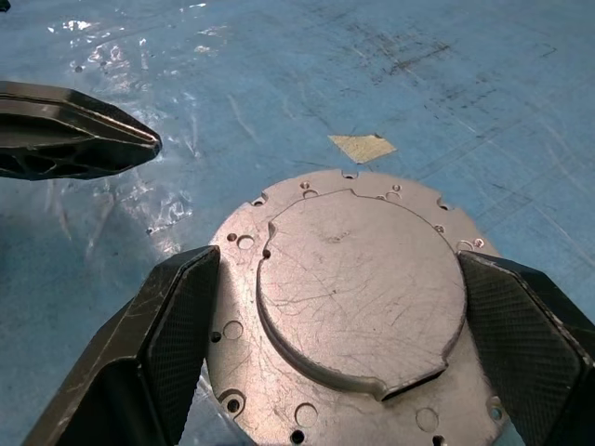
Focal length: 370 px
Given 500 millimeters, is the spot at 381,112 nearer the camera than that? yes
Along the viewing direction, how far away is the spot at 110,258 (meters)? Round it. Estimated at 0.17 meters.
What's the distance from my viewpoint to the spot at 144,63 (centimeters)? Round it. About 27 centimeters from the camera.
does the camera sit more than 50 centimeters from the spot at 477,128 no
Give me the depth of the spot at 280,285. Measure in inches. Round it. Close to 4 inches.
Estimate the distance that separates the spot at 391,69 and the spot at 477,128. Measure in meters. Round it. Estimated: 0.08 meters.
